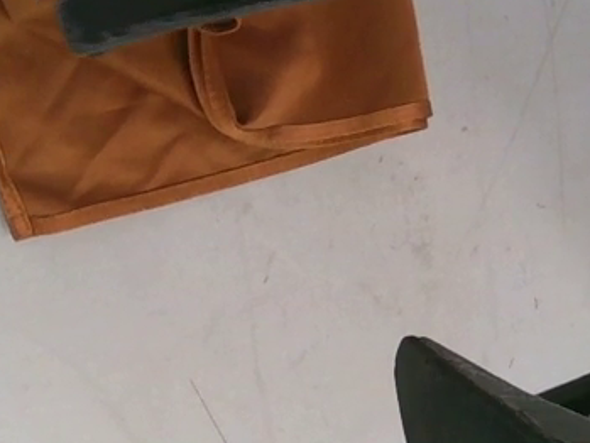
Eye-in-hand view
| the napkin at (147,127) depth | 12.6 inches |
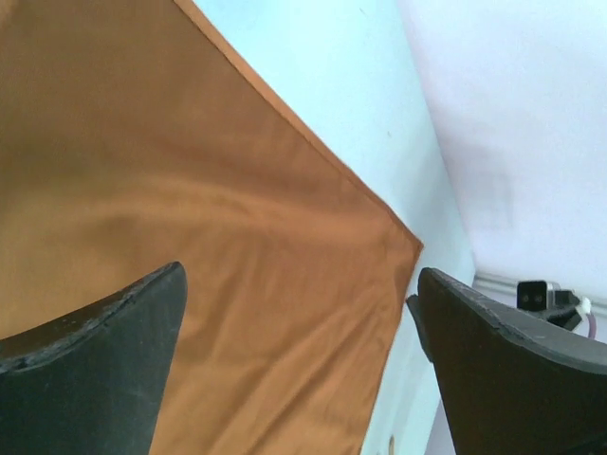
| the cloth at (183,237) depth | 8.3 inches |
